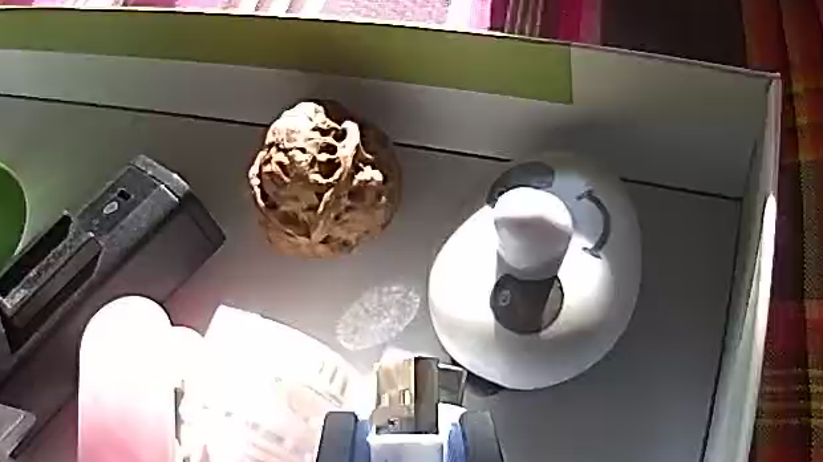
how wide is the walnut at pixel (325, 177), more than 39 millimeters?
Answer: No.
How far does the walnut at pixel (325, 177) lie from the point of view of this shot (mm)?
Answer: Estimated at 149 millimeters.
